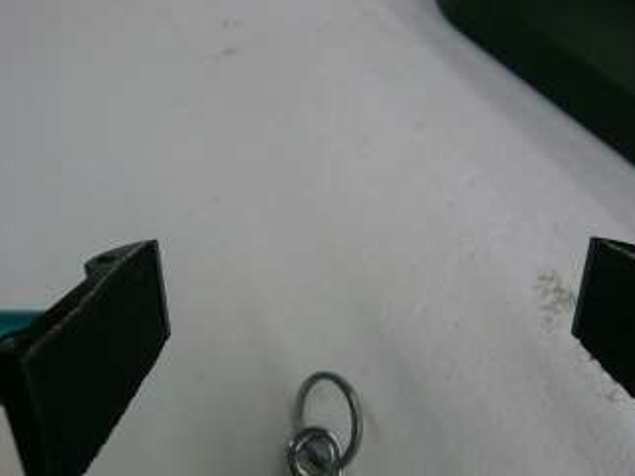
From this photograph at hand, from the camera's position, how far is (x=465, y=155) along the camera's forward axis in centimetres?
21.8

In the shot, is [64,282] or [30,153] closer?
[64,282]

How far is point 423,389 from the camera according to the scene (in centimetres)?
15.4

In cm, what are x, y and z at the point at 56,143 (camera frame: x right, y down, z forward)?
(-13.3, -4.8, 22.1)

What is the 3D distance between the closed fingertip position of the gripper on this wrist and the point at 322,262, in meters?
0.07

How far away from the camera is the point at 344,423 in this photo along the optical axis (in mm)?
147

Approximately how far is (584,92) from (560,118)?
0.055 ft

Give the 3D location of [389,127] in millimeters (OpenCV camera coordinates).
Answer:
(38, -58, 229)

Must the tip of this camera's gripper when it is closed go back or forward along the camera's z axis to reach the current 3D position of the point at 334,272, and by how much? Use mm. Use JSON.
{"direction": "forward", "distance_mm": 68}

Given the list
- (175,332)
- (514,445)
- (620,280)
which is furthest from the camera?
(175,332)

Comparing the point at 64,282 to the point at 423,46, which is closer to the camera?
the point at 64,282

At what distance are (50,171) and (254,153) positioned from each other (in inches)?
3.91

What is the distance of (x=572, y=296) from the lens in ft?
0.57

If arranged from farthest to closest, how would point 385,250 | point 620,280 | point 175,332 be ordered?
point 385,250
point 175,332
point 620,280

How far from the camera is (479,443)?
0.472 ft

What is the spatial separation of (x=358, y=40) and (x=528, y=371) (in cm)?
21.5

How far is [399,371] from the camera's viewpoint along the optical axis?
15.7cm

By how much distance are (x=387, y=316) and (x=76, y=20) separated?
10.97 inches

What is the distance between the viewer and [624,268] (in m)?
0.08

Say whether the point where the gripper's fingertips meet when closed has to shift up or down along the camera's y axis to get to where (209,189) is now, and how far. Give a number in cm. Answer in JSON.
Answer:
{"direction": "up", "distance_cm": 2.9}

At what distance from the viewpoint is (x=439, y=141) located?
8.78 inches

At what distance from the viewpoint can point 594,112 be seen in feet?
0.72

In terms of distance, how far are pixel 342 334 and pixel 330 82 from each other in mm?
153

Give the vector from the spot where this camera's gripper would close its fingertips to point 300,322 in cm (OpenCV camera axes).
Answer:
(-1.7, 2.6, 5.6)

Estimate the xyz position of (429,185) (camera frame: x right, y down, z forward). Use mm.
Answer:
(54, -25, 207)

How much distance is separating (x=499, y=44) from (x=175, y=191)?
0.21 m
